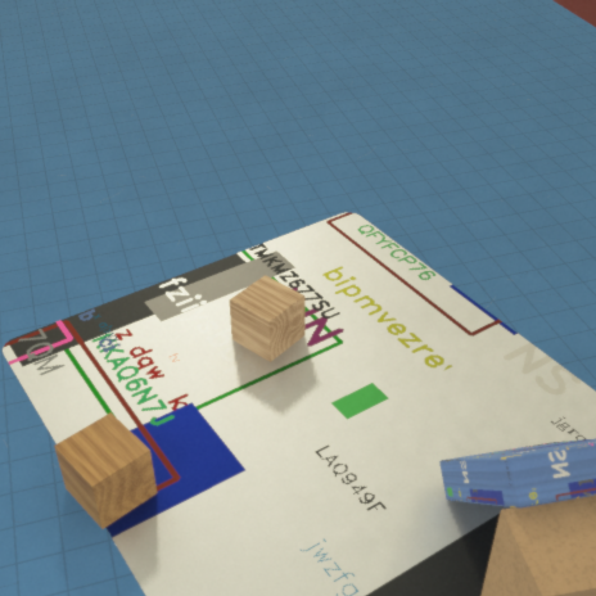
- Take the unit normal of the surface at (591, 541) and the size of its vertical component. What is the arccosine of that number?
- 0 degrees.
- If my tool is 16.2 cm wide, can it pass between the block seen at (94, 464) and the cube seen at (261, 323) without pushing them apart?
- No.
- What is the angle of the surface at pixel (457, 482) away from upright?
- 0 degrees.
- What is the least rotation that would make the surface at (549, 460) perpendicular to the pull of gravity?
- 40 degrees.
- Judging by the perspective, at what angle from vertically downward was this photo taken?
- 52 degrees.
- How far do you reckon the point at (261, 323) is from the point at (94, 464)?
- 10.9 cm.
